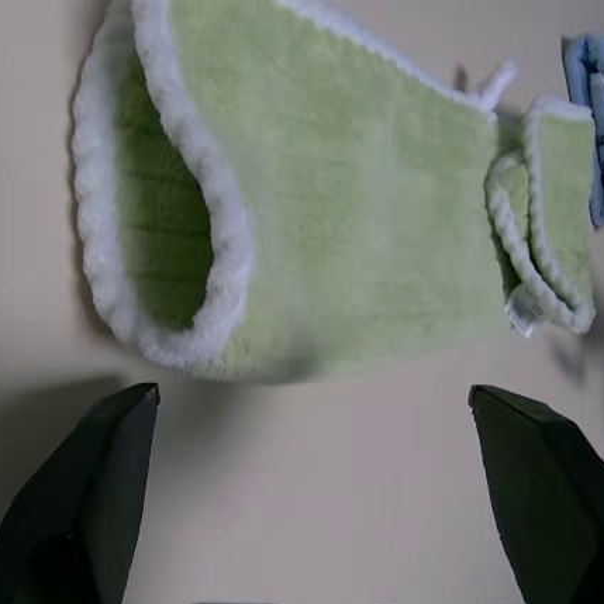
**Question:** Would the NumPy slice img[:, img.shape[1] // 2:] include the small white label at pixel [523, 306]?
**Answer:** Yes.

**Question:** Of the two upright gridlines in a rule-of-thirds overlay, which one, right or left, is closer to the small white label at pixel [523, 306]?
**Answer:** Right.

